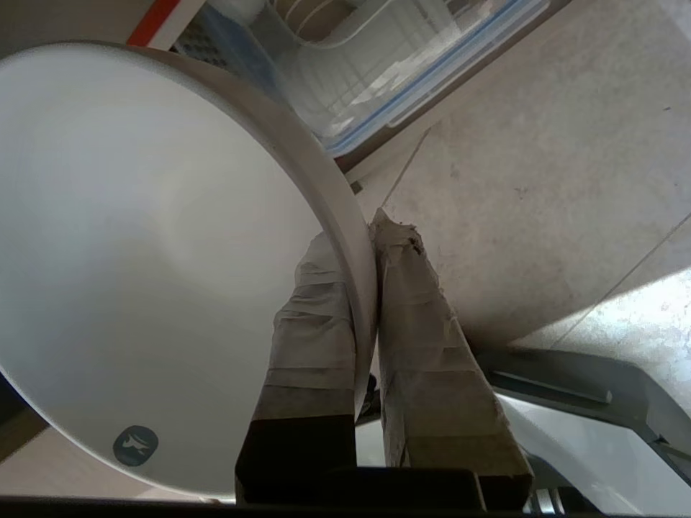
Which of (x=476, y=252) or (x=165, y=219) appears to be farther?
(x=476, y=252)

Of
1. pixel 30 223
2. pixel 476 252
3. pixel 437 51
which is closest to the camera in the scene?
pixel 30 223

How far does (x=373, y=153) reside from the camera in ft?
1.912

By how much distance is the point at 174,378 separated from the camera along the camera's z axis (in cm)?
13.5

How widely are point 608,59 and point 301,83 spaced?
1.264 ft

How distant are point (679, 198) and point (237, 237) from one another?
0.624 metres

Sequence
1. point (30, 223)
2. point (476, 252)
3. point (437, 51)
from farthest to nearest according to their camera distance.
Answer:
point (476, 252), point (437, 51), point (30, 223)

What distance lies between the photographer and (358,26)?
14.28 inches

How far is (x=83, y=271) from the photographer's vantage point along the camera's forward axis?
129 millimetres

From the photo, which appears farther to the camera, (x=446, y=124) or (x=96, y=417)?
(x=446, y=124)

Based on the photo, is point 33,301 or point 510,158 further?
point 510,158

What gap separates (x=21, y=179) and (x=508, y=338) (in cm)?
71.7

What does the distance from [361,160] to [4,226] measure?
0.501 meters

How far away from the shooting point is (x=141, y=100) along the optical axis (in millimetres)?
101

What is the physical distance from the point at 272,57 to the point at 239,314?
0.321 metres

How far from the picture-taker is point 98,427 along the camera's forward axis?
0.123 metres

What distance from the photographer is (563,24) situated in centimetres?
54.5

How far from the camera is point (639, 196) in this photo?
588 mm

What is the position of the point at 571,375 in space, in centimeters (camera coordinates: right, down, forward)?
(26.5, 13.7, 55.4)

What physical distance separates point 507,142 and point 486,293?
0.746 ft

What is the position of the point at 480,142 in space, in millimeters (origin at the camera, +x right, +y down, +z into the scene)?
(181, -156, 630)

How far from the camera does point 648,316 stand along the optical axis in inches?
25.20

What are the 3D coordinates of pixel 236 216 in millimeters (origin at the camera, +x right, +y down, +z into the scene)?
(-31, -12, 129)
